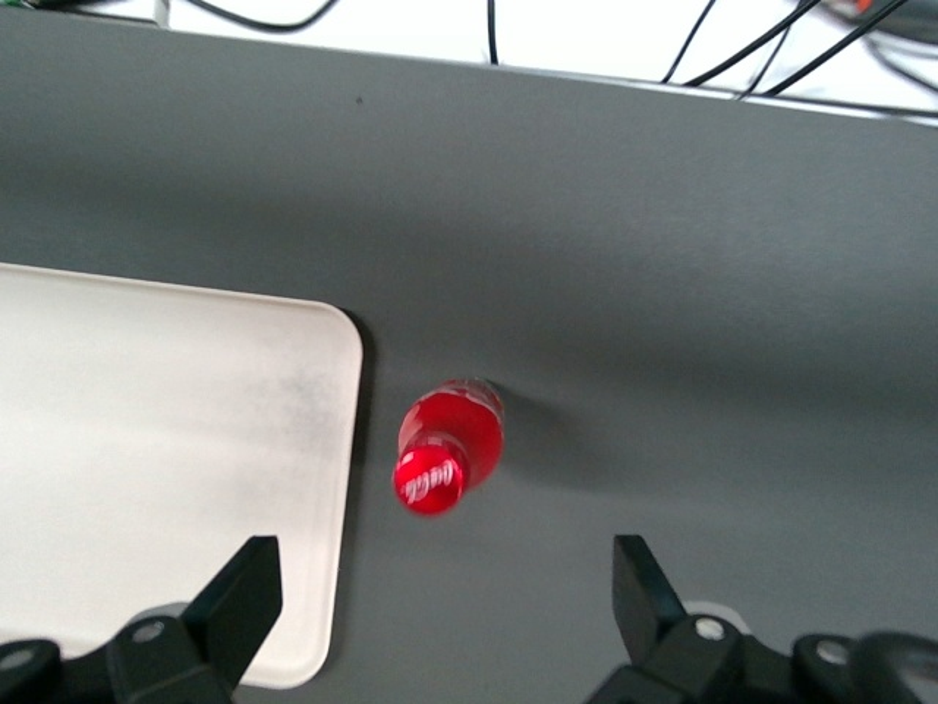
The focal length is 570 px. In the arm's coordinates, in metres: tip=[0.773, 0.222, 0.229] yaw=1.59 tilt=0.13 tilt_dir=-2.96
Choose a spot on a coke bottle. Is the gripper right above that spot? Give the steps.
Coke bottle: pixel (447, 446)
Going straight down, the gripper lands at: (452, 498)
Error right in the picture ≈ -0.003 m
Error up in the picture ≈ 0.018 m
Picture right, in the arm's axes = (cos(yaw), sin(yaw)) = (cos(1.59), sin(1.59)) = (-0.019, 1.000)
Picture up, in the arm's axes = (-sin(yaw), cos(yaw)) = (-1.000, -0.019)
Move = error right · picture right + error up · picture up = -0.003 · (-0.019, 1.000) + 0.018 · (-1.000, -0.019) = (-0.018, -0.003) m
Target = tip + move = (0.773, 0.222) + (-0.018, -0.003) = (0.755, 0.219) m
Length of the move = √((-0.018)² + (-0.003)²) = 0.018 m
Lined up (within 0.02 m)? 0.018 < 0.02, so yes
